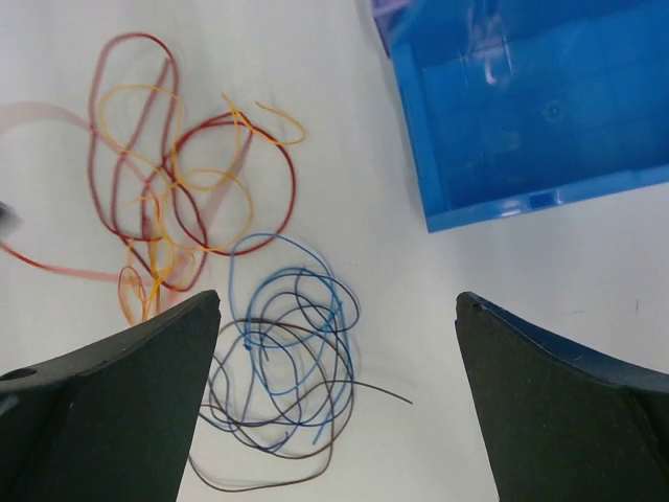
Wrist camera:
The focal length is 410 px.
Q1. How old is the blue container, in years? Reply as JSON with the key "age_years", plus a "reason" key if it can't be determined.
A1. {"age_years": null, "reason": "The photo does not show how old the container is."}

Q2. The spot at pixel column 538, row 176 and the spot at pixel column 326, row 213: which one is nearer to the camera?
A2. spot at pixel column 538, row 176

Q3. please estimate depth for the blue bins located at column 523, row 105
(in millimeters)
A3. 326

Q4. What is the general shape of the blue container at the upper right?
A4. Rectangular

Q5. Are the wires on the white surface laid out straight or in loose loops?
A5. They are lying in loose, tangled loops.

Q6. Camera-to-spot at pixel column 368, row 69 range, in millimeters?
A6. 359

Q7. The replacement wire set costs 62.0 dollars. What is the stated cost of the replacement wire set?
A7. 62.0 dollars

